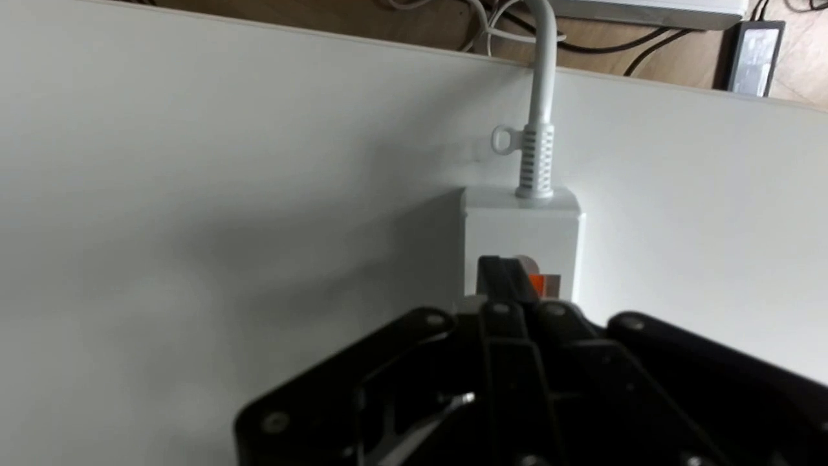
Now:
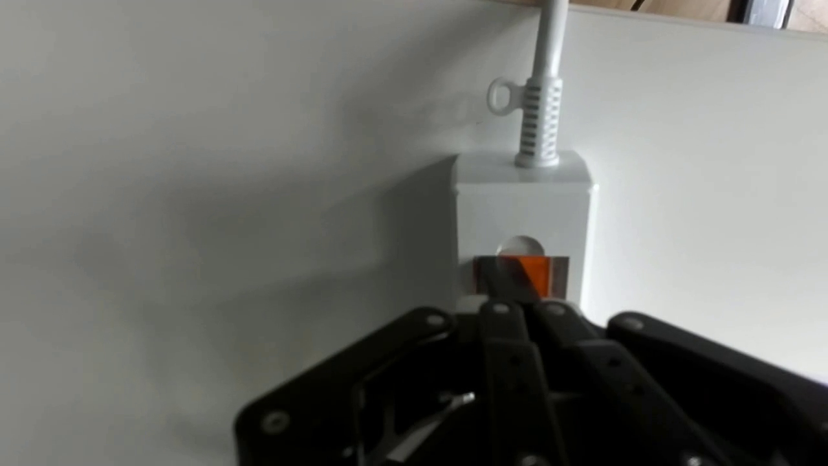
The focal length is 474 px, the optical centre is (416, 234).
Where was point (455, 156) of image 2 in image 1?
[463, 189]
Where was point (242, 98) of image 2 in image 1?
[280, 135]
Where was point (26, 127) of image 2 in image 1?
[86, 157]
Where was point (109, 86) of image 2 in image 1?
[164, 123]
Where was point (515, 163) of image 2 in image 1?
[515, 194]
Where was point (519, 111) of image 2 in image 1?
[518, 152]
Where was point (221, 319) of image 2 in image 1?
[242, 336]
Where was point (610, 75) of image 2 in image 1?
[594, 123]
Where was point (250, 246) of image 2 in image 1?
[276, 267]
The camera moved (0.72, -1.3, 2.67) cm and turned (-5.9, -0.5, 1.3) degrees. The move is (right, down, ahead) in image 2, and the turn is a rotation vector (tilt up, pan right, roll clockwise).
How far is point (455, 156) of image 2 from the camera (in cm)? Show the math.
In image 1: (463, 189)
Lens distortion: small
With the camera's turn undone = (463, 189) rotated by (5.9, 0.5, -1.3) degrees = (466, 138)
Shift in y = 138 - 156 = -18 px
Pixels from centre = 138 - 234 = -96 px
Depth = (focal length · move down - pixels from centre · move ahead) / shift = (474 · (-1.3) - (-96) · 2.67) / (-18) = (-616.2 - (-256.32)) / (-18) = -359.88 / (-18) = 20.0 cm
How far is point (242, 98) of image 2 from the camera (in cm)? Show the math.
In image 1: (280, 135)
Lens distortion: small
With the camera's turn undone = (280, 135) rotated by (5.9, 0.5, -1.3) degrees = (278, 86)
Shift in x = 278 - 242 = 36 px
Pixels from centre = 278 - 416 = -138 px
Depth = (focal length · move right - pixels from centre · move ahead) / shift = (474 · 0.72 - (-138) · 2.67) / 36 = (341.28 - (-368.46)) / 36 = 709.74 / 36 = 19.7 cm
